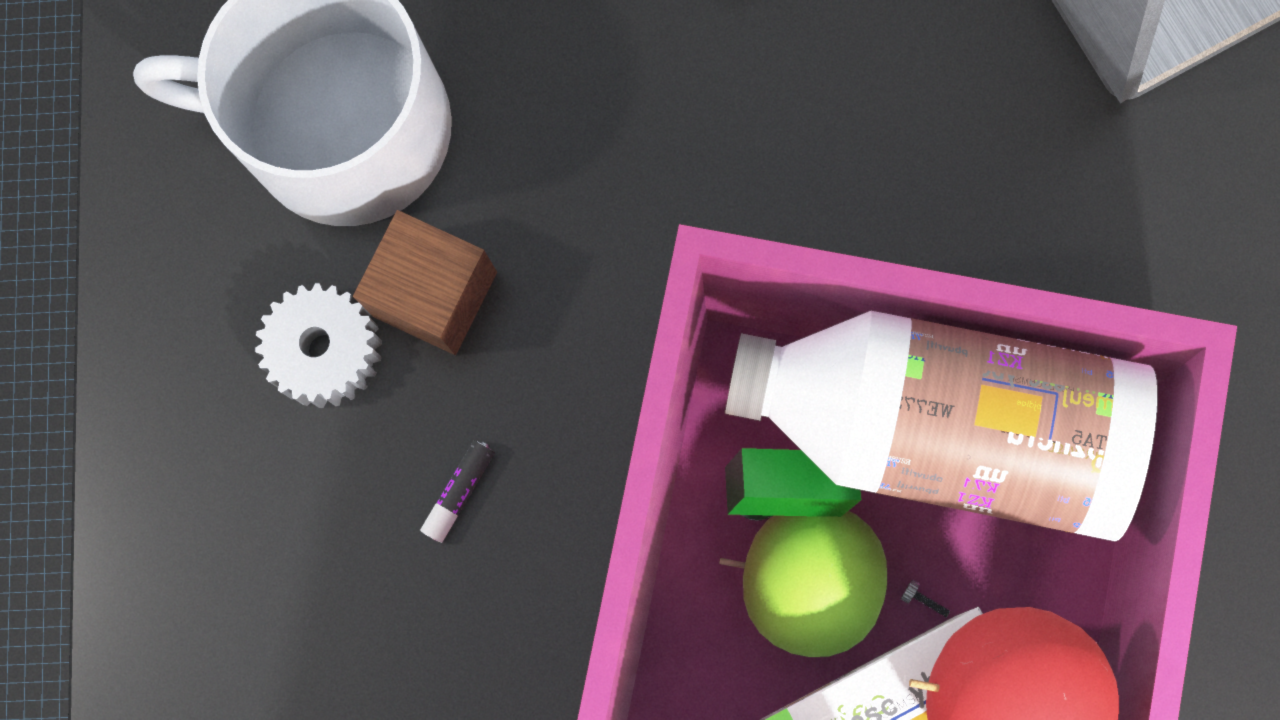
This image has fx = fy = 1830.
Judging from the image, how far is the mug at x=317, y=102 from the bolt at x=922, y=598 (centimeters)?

33.6 cm

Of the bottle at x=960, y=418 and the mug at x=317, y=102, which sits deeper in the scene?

the mug

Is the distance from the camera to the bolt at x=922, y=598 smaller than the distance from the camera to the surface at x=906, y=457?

no

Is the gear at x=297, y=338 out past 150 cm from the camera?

no

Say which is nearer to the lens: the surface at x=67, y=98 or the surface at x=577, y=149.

the surface at x=577, y=149

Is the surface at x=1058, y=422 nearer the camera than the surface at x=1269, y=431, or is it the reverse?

the surface at x=1058, y=422

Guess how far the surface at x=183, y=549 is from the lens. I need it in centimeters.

77.4 cm

